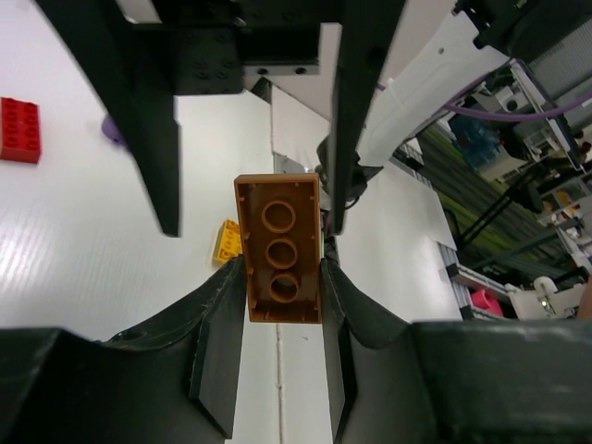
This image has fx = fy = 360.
Depth reading at the spot at (x=208, y=368)?
Answer: About 8.4 centimeters from the camera.
depth of the spot at (x=203, y=359)
Answer: That's 8.0 centimeters.
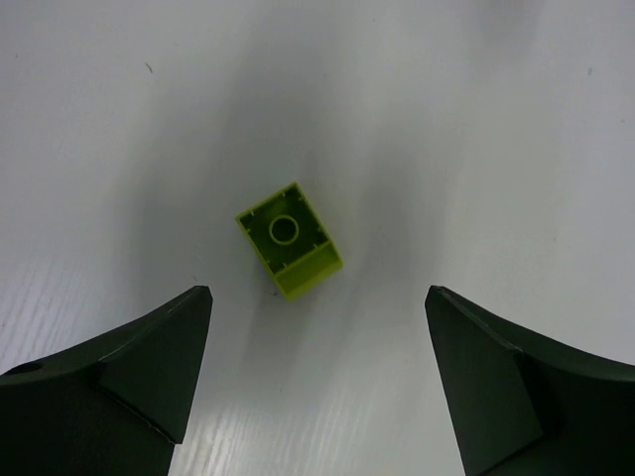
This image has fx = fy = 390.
Depth reading at the spot at (x=330, y=426)?
Answer: About 19.8 centimeters from the camera.
depth of the spot at (x=505, y=423)
Answer: That's 8.8 centimeters.
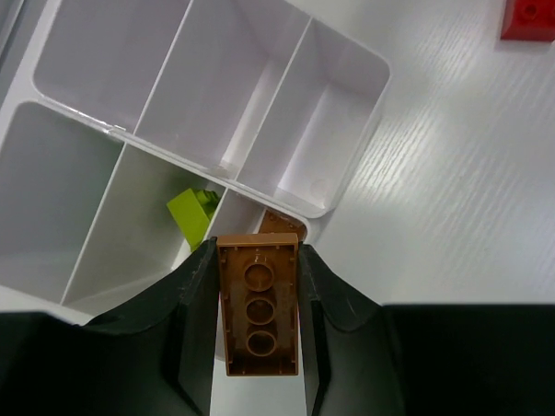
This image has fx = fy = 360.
Depth reading at the spot at (x=254, y=57)?
Answer: About 25.1 centimeters from the camera.
depth of the spot at (x=152, y=236)
Answer: That's 24.6 centimeters.
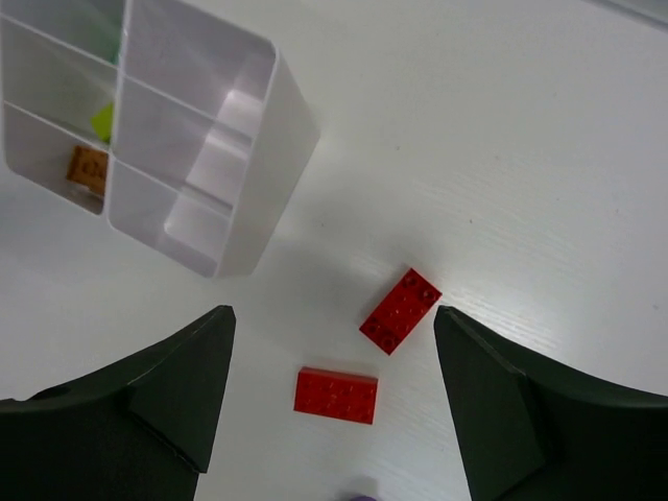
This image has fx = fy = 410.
Depth reading at the spot at (x=453, y=128)?
Answer: About 32.8 centimeters from the camera.
depth of the spot at (x=521, y=229)
Answer: That's 32.0 centimeters.
